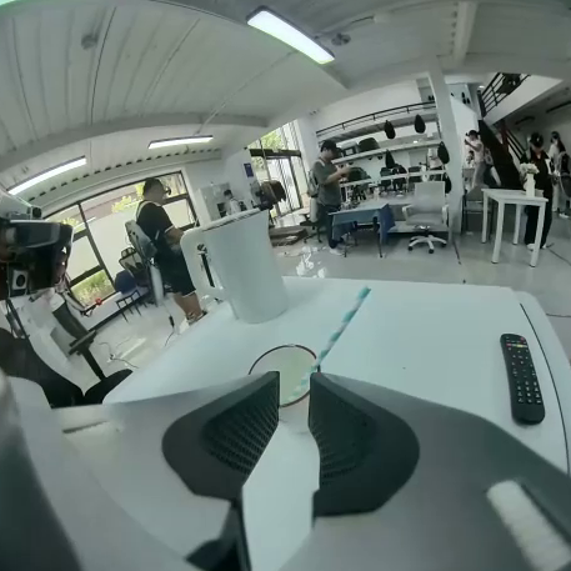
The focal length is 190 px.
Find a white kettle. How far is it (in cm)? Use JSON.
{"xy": [241, 268], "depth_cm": 38.1}
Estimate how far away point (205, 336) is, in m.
0.433
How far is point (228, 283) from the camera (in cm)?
40.4
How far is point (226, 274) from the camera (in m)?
0.392
